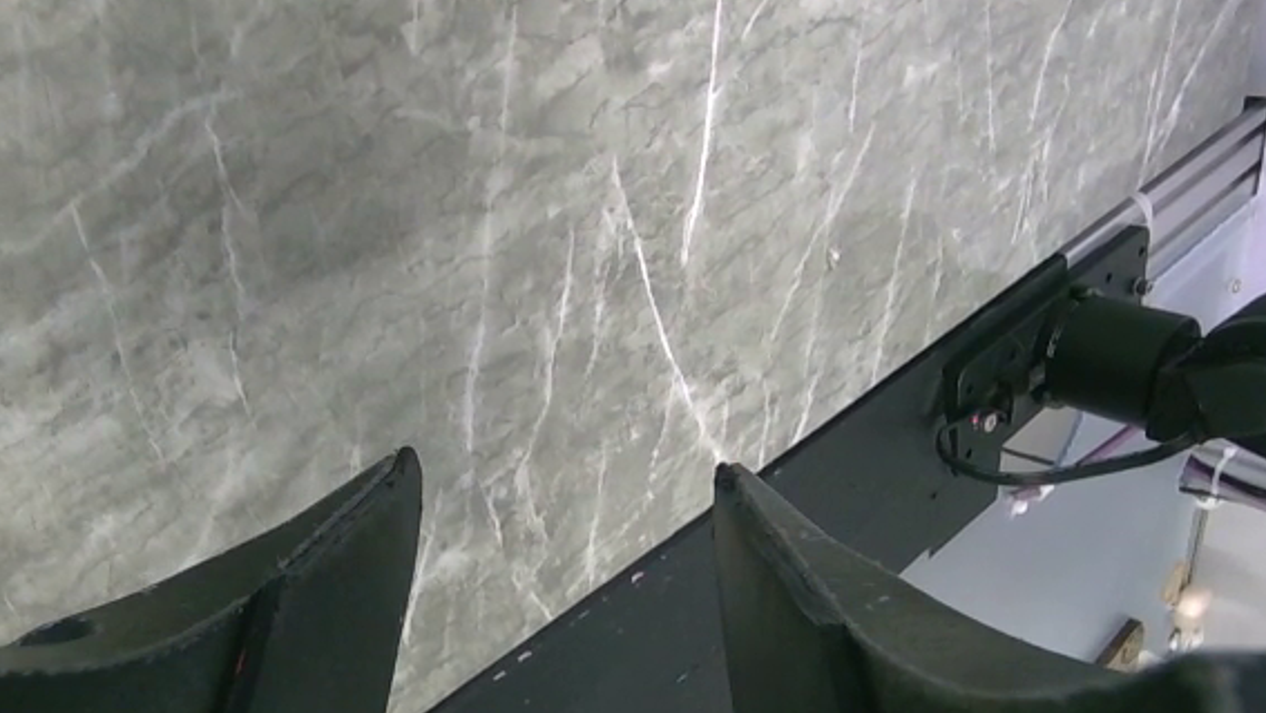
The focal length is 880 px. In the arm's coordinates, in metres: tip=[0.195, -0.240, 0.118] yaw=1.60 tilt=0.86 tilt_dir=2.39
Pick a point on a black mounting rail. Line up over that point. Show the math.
Black mounting rail: at (827, 504)
Where the gripper would land: (320, 341)
Offset right in the picture ~ 0.226 m
Offset up in the picture ~ -0.115 m
Picture right, in the arm's axes = (cos(yaw), sin(yaw)) = (cos(1.60), sin(1.60)) = (-0.029, 1.000)
Picture up, in the arm's axes = (-sin(yaw), cos(yaw)) = (-1.000, -0.029)
Move = offset right * picture right + offset up * picture up = 0.226 * (-0.029, 1.000) + (-0.115) * (-1.000, -0.029) = (0.108, 0.229) m
New position = tip + move = (0.195, -0.240) + (0.108, 0.229) = (0.303, -0.011) m
Distance to move = sqrt(0.108**2 + 0.229**2) = 0.253 m
Lined up before the move (within 0.02 m)? 0.253 >= 0.02, so no
